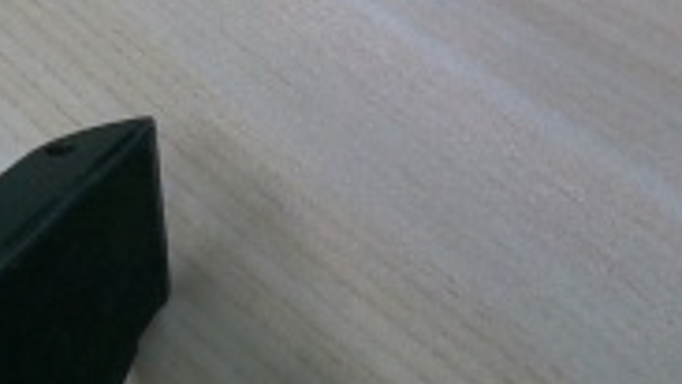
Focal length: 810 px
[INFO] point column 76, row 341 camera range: 74 mm
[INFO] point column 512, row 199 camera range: 103 mm
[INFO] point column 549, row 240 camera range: 100 mm
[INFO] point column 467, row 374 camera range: 96 mm
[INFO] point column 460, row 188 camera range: 104 mm
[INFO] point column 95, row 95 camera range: 117 mm
